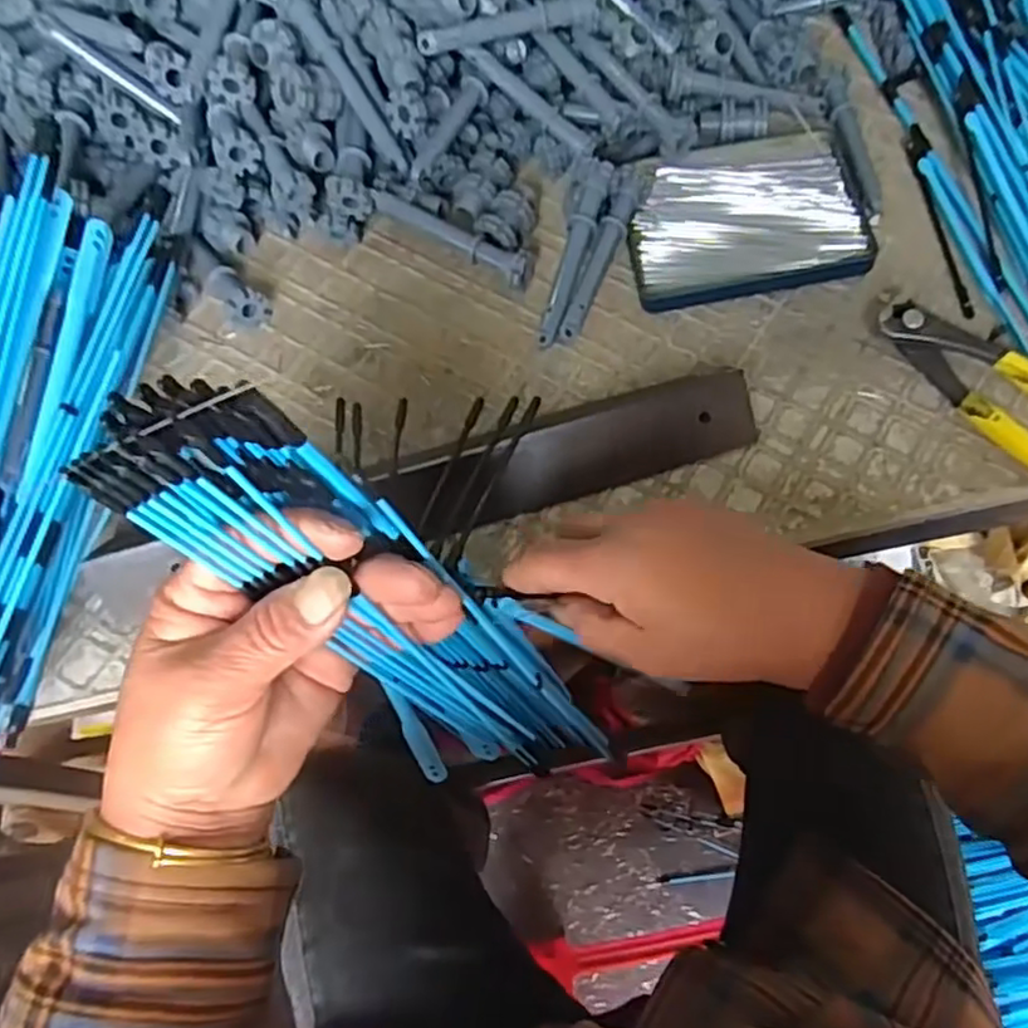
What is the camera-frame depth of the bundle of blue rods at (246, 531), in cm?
31.1
